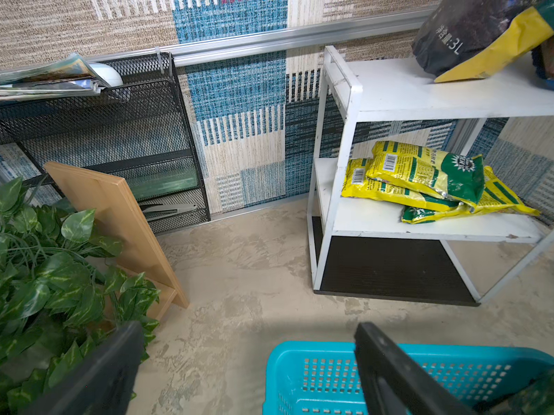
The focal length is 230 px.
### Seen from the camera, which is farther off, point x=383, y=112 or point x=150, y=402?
point x=150, y=402

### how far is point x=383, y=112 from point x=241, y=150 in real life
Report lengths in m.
0.399 meters

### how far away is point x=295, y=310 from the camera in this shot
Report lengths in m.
0.463 meters

